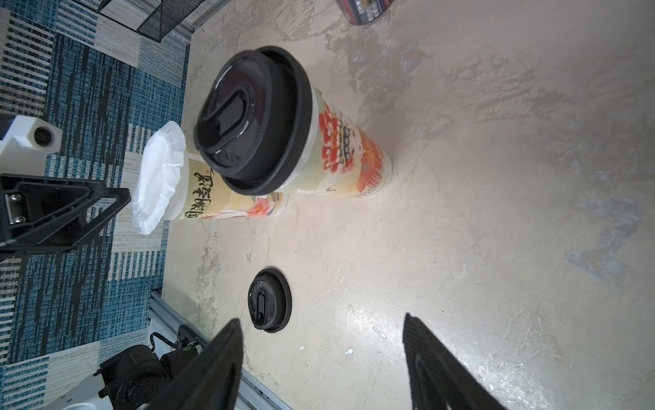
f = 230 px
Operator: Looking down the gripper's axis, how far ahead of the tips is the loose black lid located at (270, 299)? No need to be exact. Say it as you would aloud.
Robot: Seven inches.
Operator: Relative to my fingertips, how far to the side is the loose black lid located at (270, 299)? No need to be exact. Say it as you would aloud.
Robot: Left: three inches.
